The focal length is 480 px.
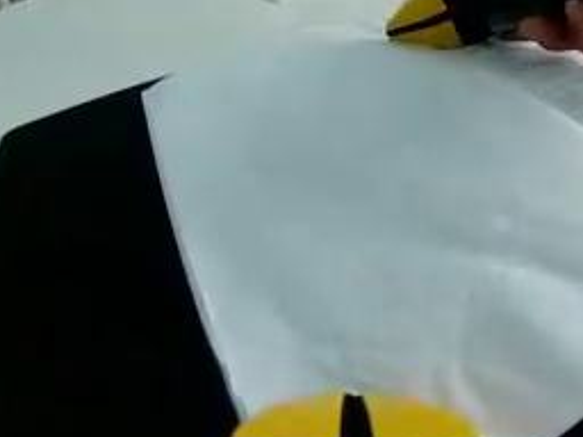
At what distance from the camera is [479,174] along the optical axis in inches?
7.32

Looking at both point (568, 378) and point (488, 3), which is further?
point (488, 3)

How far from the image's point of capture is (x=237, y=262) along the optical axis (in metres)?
0.174

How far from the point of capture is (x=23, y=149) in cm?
27.8

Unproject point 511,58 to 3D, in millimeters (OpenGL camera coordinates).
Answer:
(133, 98, -260)

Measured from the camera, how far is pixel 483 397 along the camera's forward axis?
11.7cm

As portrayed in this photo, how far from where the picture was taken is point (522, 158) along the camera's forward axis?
0.618 feet

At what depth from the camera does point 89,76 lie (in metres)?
0.359

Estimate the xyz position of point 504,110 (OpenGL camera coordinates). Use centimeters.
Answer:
(10.5, 5.3, -21.7)

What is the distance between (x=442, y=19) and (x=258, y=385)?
0.243 meters

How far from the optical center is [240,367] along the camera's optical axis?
0.139 m

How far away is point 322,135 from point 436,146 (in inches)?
2.18

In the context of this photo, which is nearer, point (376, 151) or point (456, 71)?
point (376, 151)

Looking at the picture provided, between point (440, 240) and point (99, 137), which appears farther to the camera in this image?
point (99, 137)

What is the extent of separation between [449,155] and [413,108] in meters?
0.046

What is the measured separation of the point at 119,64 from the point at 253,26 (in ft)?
0.397

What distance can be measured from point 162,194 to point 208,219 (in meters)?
0.035

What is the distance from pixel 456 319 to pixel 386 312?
0.022 metres

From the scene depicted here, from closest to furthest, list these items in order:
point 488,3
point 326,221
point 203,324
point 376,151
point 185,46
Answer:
point 203,324
point 326,221
point 376,151
point 488,3
point 185,46

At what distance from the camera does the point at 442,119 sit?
222 millimetres

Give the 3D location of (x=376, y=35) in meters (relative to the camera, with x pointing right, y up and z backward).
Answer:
(0.058, 0.128, -0.315)

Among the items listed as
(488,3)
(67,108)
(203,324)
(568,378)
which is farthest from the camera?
(67,108)

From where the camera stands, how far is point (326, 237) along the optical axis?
0.176 metres
